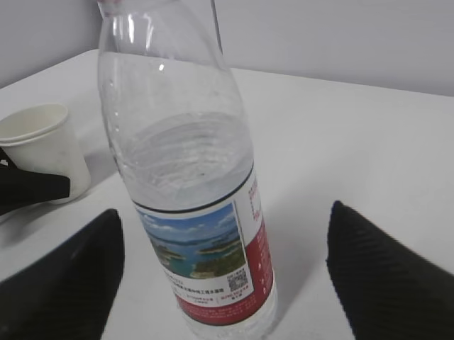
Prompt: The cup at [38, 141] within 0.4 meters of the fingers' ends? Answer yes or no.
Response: yes

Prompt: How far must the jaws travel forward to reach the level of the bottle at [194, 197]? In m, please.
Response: about 0.028 meters

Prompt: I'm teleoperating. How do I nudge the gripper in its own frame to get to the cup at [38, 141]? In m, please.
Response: left 0.169 meters, down 0.048 meters and forward 0.207 meters

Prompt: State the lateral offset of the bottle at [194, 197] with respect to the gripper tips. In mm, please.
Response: left 12 millimeters

